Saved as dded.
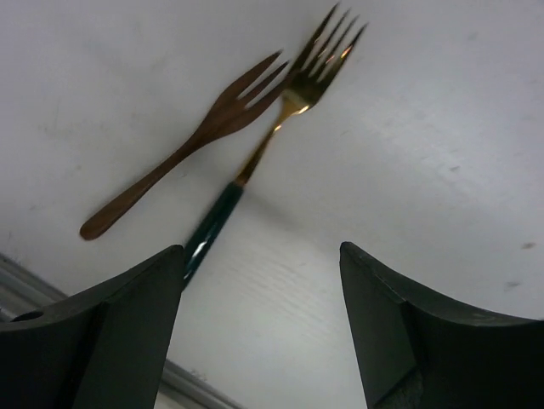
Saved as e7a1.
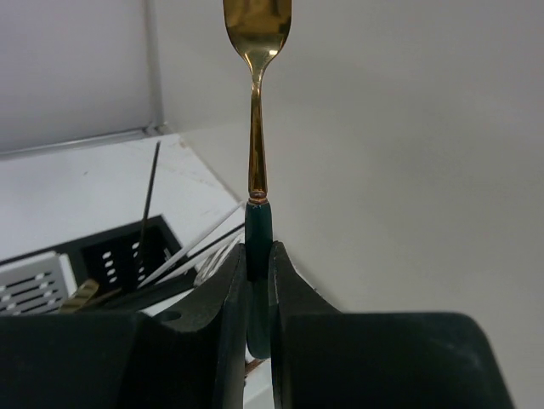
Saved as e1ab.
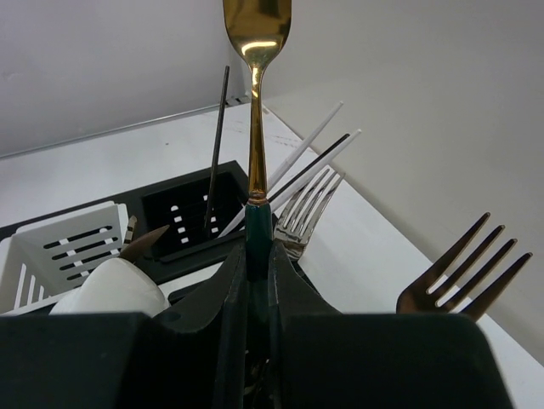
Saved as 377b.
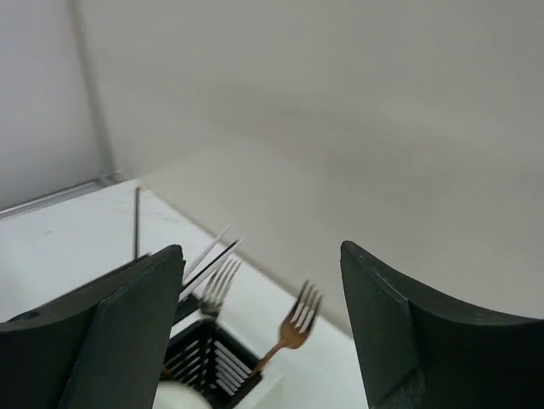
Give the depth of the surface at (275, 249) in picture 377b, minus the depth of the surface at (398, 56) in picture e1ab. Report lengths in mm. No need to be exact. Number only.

201

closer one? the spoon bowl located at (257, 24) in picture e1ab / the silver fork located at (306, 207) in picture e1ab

spoon bowl

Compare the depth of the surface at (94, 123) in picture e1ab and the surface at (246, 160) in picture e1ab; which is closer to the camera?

surface at (246, 160) in picture e1ab

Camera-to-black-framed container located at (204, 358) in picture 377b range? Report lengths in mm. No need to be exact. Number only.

328

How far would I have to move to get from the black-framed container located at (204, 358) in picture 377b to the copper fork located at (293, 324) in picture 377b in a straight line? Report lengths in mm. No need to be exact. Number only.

112

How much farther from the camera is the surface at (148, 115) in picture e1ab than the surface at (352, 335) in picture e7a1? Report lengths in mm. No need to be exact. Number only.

774

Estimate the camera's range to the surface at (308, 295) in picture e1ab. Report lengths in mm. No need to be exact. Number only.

87

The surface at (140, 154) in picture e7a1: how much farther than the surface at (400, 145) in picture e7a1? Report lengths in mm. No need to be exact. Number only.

386

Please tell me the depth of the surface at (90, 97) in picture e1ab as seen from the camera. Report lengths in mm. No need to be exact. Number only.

727

